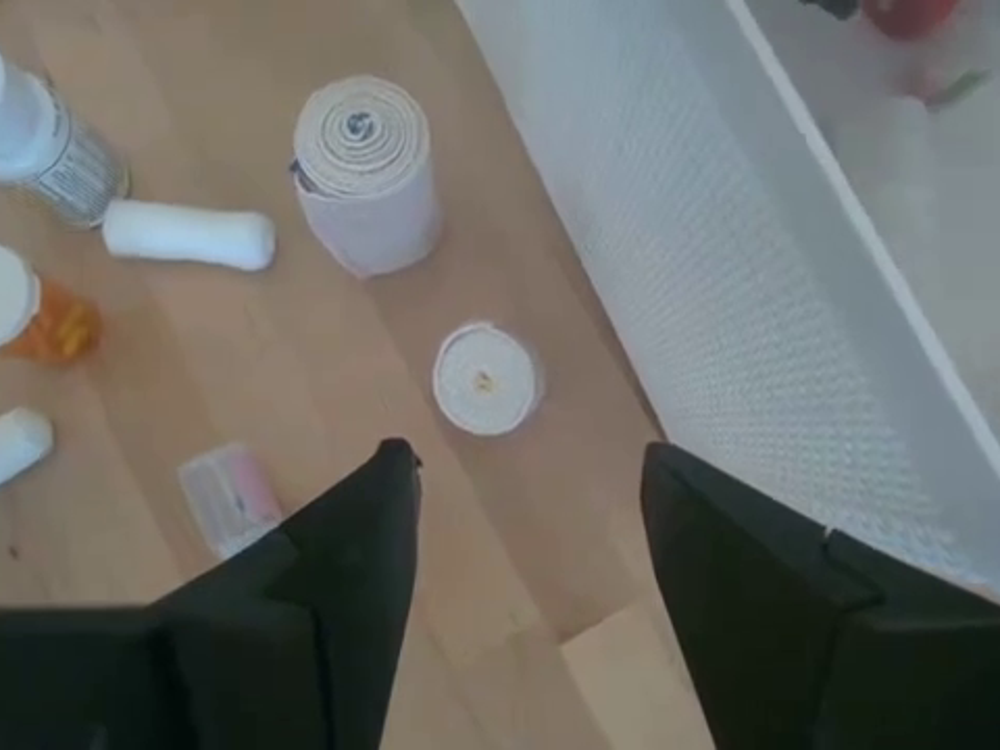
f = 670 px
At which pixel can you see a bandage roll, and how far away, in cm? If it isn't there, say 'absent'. (363, 171), 24.8 cm
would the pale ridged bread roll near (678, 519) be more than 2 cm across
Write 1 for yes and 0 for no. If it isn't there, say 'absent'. absent
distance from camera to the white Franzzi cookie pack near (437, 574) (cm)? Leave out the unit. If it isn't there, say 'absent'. absent
